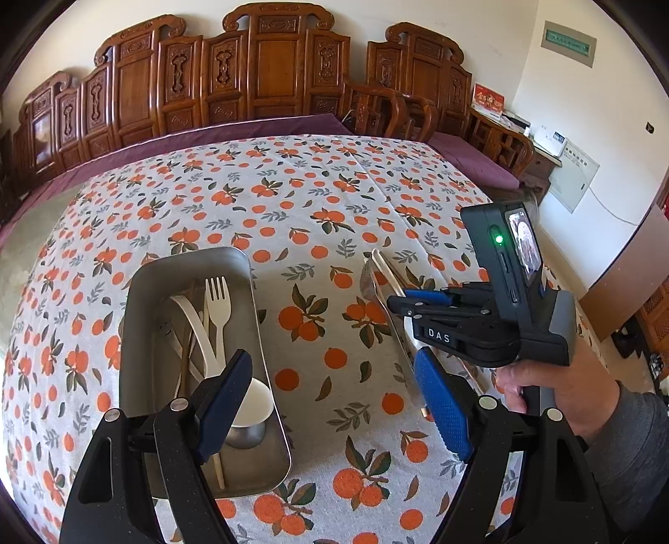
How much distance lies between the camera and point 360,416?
0.20 metres

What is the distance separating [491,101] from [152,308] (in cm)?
195.2

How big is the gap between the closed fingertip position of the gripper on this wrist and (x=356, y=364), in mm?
109

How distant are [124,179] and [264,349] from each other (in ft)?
1.74

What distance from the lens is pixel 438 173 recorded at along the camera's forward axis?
0.54 meters

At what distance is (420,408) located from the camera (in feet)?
0.68

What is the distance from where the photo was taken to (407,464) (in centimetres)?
17.3

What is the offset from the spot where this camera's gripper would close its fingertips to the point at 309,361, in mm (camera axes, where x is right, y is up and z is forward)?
(-22, -35, 96)

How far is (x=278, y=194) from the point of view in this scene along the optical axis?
385 mm

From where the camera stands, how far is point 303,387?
21.0 centimetres

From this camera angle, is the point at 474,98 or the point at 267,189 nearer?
the point at 267,189

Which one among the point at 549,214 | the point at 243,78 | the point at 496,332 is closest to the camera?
the point at 496,332

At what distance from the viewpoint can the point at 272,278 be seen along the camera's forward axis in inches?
11.00

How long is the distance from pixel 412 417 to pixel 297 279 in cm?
18.6

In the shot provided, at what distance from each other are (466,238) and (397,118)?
0.52 metres

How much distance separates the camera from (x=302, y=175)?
432 mm

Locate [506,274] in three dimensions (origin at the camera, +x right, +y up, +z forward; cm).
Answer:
(10.5, 0.6, 13.1)

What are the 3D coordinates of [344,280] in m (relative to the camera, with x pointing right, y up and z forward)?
(0.012, 0.005, 0.291)

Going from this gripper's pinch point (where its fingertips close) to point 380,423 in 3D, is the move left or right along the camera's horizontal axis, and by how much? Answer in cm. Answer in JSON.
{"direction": "right", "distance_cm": 4.0}

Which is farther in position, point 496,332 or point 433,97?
point 433,97

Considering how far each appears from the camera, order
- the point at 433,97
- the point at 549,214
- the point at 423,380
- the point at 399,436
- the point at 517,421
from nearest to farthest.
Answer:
the point at 517,421, the point at 423,380, the point at 399,436, the point at 433,97, the point at 549,214

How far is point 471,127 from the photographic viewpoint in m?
1.19

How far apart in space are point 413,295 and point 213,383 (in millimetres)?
218

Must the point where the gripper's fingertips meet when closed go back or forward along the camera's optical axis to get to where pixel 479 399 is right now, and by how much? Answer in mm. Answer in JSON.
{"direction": "back", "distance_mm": 54}

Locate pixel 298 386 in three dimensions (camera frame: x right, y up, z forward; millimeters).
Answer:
(-31, -88, 210)

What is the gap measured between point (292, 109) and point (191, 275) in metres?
1.13

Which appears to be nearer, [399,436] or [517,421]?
[517,421]
